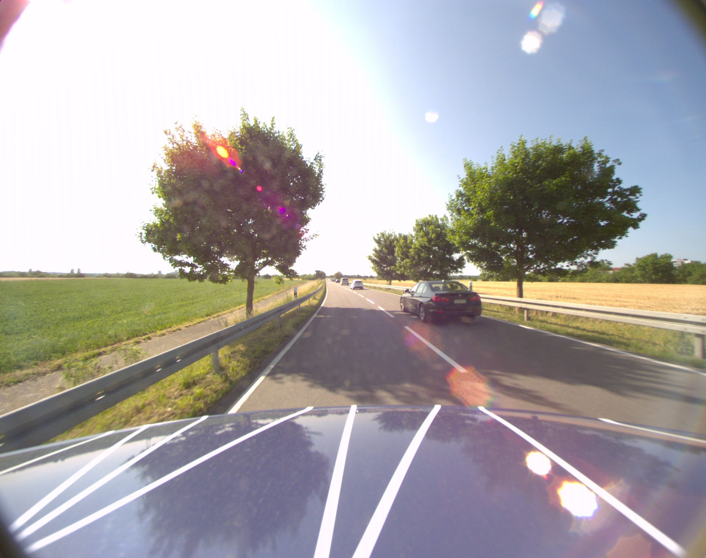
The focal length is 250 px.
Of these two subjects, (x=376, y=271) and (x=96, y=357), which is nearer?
(x=96, y=357)

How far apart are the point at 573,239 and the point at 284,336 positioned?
38.4ft

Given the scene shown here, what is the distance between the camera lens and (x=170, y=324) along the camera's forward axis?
15451 mm

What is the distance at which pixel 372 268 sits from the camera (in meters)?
40.4

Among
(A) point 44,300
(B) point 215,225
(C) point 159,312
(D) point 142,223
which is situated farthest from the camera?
(A) point 44,300

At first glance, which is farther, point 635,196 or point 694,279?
point 694,279

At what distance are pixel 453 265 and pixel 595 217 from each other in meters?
15.1

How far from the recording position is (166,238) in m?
11.1

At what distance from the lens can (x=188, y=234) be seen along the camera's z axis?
11061 millimetres

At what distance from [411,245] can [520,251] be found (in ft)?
45.3

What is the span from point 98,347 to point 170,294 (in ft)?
89.8

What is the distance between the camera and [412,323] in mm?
9133

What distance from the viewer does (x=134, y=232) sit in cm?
1114

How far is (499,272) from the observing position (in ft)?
40.0

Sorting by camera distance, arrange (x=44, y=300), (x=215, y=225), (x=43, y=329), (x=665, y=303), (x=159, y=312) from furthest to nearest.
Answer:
(x=44, y=300)
(x=665, y=303)
(x=159, y=312)
(x=43, y=329)
(x=215, y=225)

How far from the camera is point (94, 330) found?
1388 cm

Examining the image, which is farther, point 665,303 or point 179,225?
point 665,303

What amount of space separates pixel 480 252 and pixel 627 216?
232 inches

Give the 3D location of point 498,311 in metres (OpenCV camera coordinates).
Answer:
(3.52, 0.71, 6.07)

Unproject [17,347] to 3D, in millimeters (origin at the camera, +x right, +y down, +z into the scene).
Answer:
(-14561, 2852, 10725)

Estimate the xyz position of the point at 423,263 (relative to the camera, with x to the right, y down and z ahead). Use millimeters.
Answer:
(6978, -1840, 25133)

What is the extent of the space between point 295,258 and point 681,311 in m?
30.5

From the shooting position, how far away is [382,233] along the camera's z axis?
131 ft
